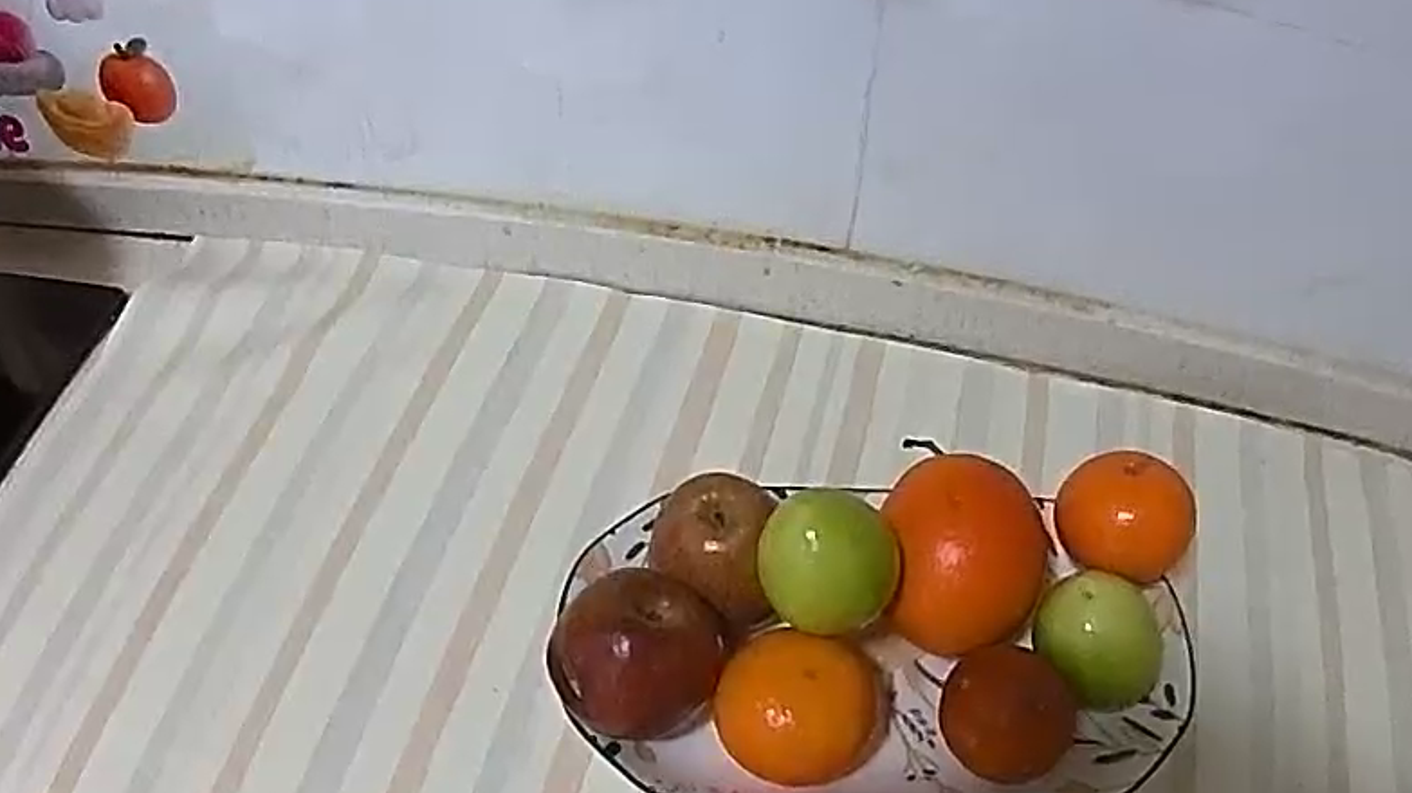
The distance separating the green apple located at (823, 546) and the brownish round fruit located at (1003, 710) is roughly 9.6 centimeters.
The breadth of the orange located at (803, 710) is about 6.6 centimeters.
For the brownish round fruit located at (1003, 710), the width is 5.6 centimeters.
